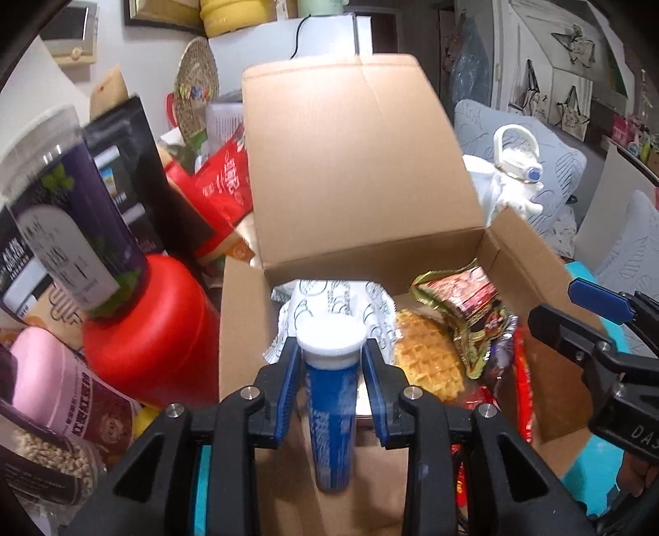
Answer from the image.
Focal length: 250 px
> Camera-to-pixel <237, 296> range? Answer in centimetres. Roughly is fine. Tell me briefly.
Roughly 16 cm.
> Camera-to-blue tube at <332, 408> range? Answer in centimetres. Roughly is fine. Tell me briefly.
Roughly 10 cm.
> Camera-to-pixel <203, 440> range? Answer in centimetres. Roughly is fine. Tell me briefly.
Roughly 6 cm.
> Camera-to-pixel <521, 183> range? Answer in centimetres. Roughly is fine. Tell me briefly.
Roughly 28 cm.
> Camera-to-pixel <279, 341> range? Answer in centimetres. Roughly is fine. Tell me briefly.
Roughly 16 cm.
> Camera-to-pixel <218, 100> range? Answer in centimetres. Roughly is fine. Tell me briefly.
Roughly 30 cm.
> does the camera sit more than 9 cm from pixel <279, 222>
True or false?
True.
> Distance from the blue tube at <332, 408> to pixel <279, 222>? Answer in centimetres. Roughly is fine. Answer in a sentence.
My estimate is 16 cm.
